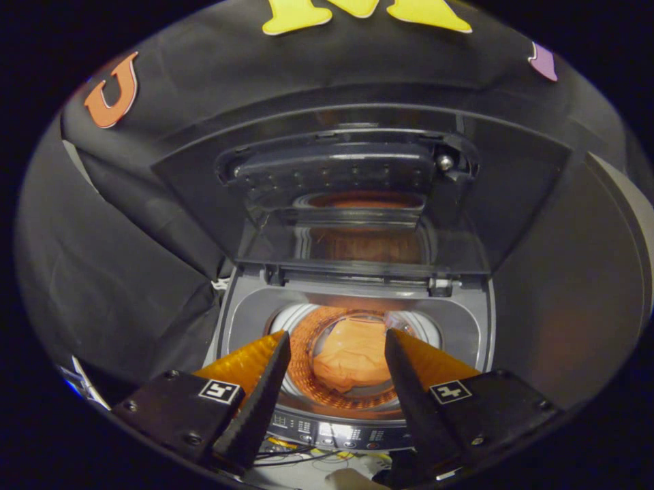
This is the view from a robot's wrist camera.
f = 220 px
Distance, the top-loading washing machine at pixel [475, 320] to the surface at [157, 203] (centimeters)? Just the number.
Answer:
94.1
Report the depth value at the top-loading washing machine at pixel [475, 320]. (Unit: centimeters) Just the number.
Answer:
19.0
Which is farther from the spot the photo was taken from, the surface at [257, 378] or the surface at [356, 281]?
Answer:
surface at [356, 281]
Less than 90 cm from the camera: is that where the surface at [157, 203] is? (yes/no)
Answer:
Yes
